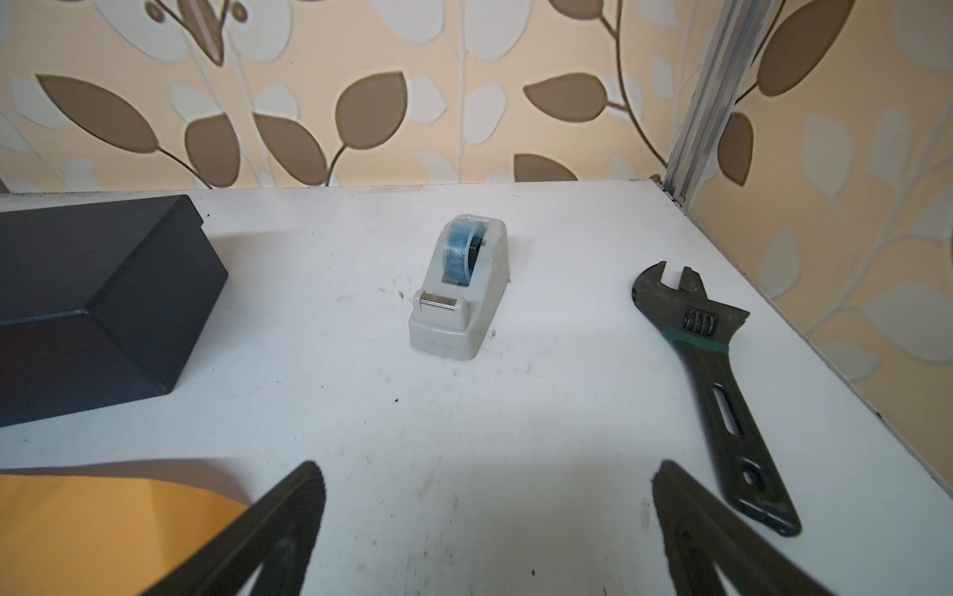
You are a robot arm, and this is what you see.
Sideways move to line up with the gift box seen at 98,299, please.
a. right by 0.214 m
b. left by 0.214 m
b
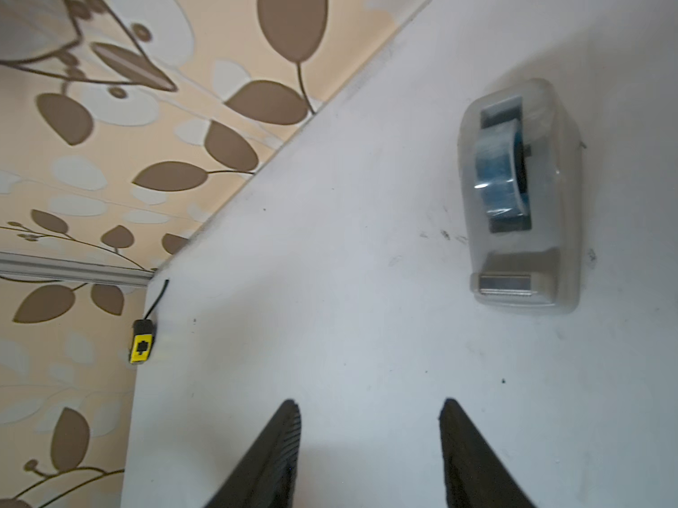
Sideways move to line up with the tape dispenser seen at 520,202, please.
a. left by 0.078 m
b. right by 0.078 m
b
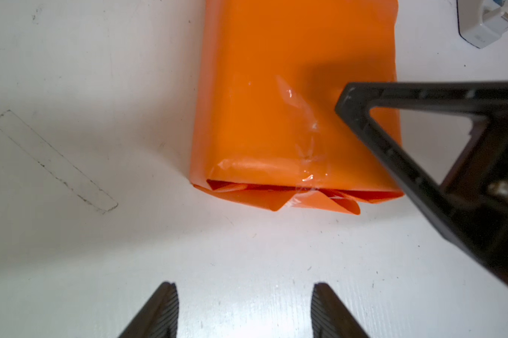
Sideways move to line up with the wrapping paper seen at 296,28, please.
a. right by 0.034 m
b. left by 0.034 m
a
